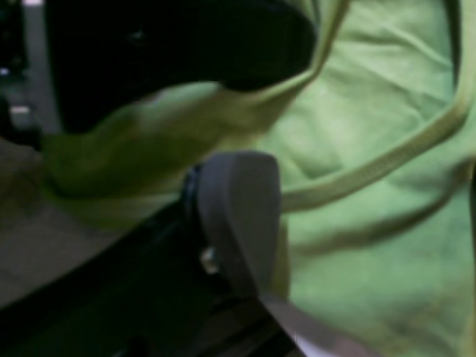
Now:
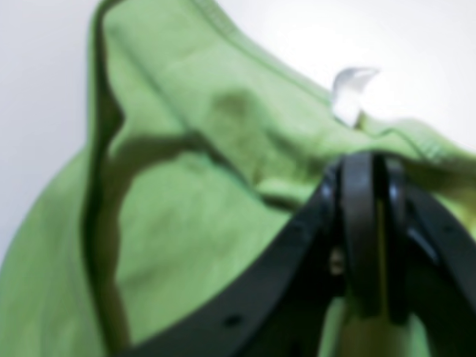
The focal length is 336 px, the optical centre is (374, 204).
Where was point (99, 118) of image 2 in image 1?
out of view
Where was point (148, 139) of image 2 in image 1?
out of view
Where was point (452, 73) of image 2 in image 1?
out of view
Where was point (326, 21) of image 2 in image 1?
out of view
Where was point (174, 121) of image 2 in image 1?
out of view
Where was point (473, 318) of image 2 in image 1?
on the gripper
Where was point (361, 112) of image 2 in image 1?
out of view
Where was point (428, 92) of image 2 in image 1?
out of view
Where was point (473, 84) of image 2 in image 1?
out of view
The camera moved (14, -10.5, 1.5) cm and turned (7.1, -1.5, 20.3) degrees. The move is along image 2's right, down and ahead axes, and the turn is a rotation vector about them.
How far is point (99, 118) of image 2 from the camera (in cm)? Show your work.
In image 1: out of view, so can't triangulate
Depth: about 14.6 cm
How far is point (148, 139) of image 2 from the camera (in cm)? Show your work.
In image 1: out of view, so can't triangulate
Depth: about 14.2 cm
